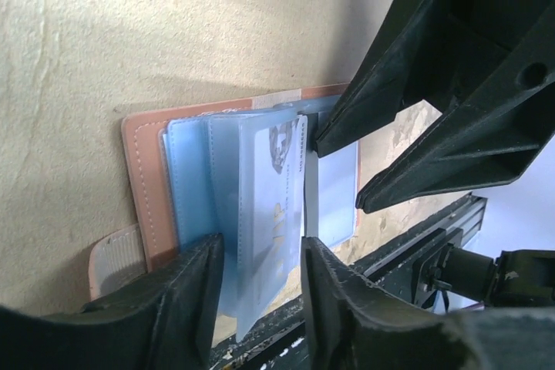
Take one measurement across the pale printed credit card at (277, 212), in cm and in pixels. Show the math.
Real size ≈ 8.3 cm
Endpoints: (275, 293), (281, 124)
Apparent size = √((281 - 275)² + (293 - 124)²) = 169 px
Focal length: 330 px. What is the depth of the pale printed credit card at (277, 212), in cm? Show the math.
Distance = focal length · real size / apparent size = 330 · 8.3 / 169 = 16.2 cm
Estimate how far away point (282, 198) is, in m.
0.157
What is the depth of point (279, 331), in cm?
22.2
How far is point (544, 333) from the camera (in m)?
0.031
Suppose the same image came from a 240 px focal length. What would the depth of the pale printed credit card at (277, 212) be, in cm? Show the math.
Distance = focal length · real size / apparent size = 240 · 8.3 / 169 = 11.8 cm
